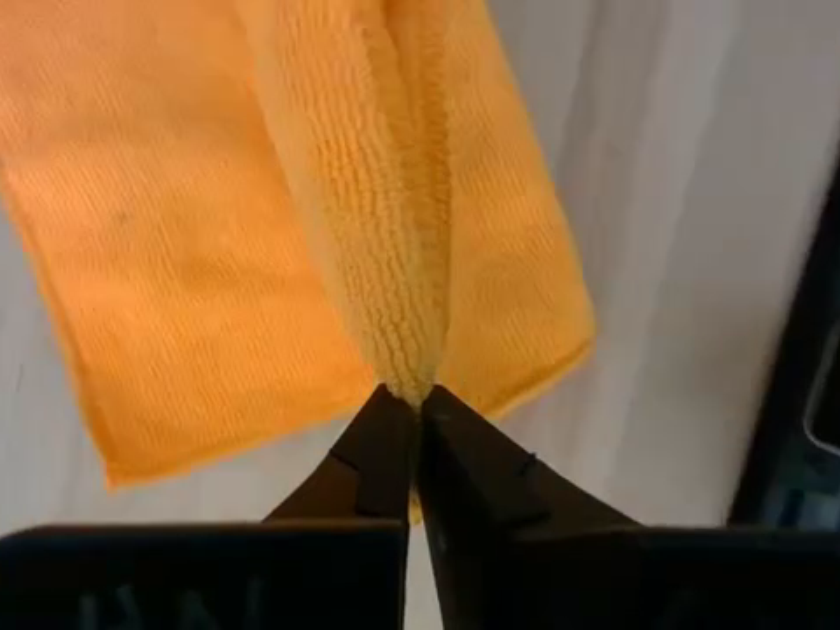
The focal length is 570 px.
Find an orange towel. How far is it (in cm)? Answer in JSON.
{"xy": [209, 216], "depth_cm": 18.0}
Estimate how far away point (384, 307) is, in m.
0.107
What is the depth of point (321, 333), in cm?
18.6
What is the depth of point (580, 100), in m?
0.184
